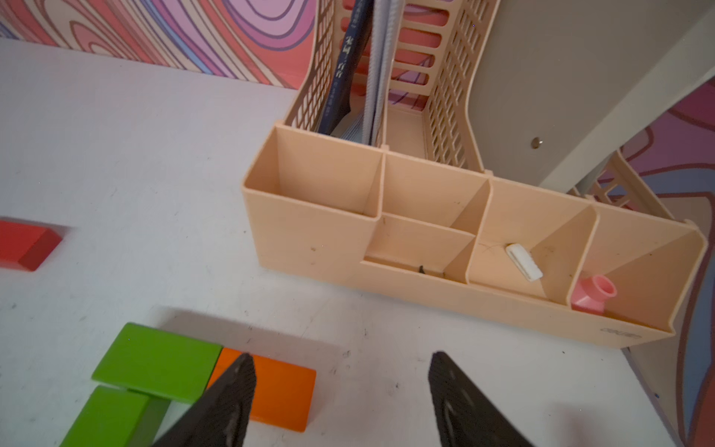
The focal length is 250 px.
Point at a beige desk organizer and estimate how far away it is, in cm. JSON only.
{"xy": [356, 231], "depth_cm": 15.6}
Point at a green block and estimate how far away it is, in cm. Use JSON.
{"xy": [155, 362], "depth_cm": 14.3}
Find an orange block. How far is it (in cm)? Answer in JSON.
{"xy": [284, 380], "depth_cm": 15.0}
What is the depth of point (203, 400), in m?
0.070
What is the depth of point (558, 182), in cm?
18.3
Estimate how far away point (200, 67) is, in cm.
41.7
